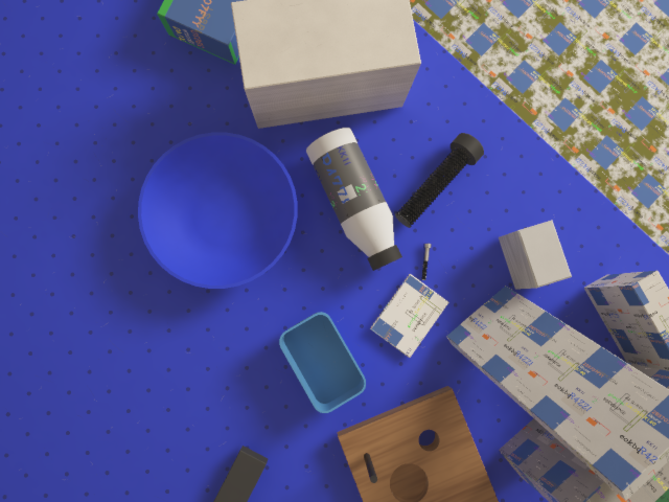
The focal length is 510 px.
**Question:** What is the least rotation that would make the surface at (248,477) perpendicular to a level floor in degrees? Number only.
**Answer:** 90

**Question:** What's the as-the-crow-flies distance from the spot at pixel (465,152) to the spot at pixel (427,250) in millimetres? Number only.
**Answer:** 99

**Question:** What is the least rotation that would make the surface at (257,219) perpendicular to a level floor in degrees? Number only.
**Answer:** 90

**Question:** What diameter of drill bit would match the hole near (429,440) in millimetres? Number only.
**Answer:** 19

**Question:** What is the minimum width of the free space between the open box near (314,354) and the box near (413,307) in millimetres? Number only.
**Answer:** 27

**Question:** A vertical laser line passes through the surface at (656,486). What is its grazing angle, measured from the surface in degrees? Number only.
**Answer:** 90

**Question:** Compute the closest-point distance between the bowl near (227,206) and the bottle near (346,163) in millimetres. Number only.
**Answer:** 26

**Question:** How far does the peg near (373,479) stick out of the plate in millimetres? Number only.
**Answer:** 58

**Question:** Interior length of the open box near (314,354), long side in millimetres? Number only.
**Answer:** 77

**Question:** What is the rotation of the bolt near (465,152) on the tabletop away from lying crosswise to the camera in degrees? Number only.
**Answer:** 48

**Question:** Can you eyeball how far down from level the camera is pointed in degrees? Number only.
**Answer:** 84

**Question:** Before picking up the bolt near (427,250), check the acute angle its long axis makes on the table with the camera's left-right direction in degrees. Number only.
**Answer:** 83

